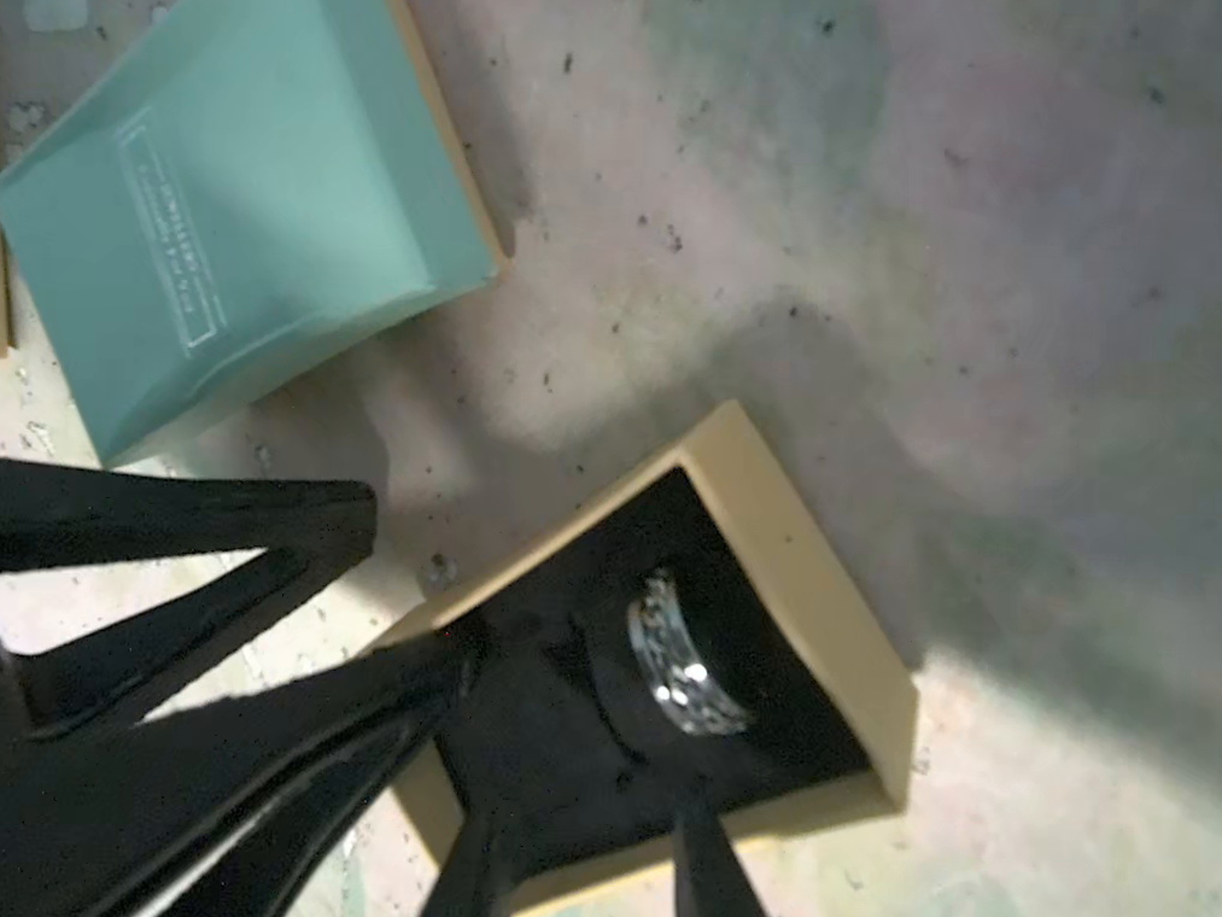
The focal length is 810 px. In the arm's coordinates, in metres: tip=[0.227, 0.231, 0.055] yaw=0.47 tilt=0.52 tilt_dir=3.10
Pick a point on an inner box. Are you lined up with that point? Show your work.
Inner box: pixel (562, 746)
Spot straight below the gripper: (652, 720)
Error right in the image ≈ -0.014 m
Error up in the image ≈ -0.008 m
Image right, in the arm's axes = (cos(yaw), sin(yaw)) = (cos(0.47), sin(0.47)) = (0.892, 0.453)
Image up, in the arm's axes = (-sin(yaw), cos(yaw)) = (-0.453, 0.892)
Move = error right × image right + error up × image up = -0.014 × (0.892, 0.453) + (-0.008) × (-0.453, 0.892) = (-0.009, -0.013) m
New position = tip + move = (0.227, 0.231) + (-0.009, -0.013) = (0.218, 0.218) m
Length of the move = √((-0.009)² + (-0.013)²) = 0.016 m
Lined up (within 0.02 m)? 0.016 < 0.02, so yes
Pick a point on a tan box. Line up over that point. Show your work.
Tan box: pixel (876, 716)
Spot straight below the gripper: (652, 720)
Error right in the image ≈ 0.029 m
Error up in the image ≈ 0.011 m
Image right, in the arm's axes = (cos(yaw), sin(yaw)) = (cos(0.47), sin(0.47)) = (0.892, 0.453)
Image up, in the arm's axes = (-sin(yaw), cos(yaw)) = (-0.453, 0.892)
Move = error right × image right + error up × image up = 0.029 × (0.892, 0.453) + 0.011 × (-0.453, 0.892) = (0.021, 0.023) m
New position = tip + move = (0.227, 0.231) + (0.021, 0.023) = (0.248, 0.254) m
Length of the move = √(0.021² + 0.023²) = 0.031 m
Already lined up (within 0.02 m)? 0.031 ≥ 0.02, so no
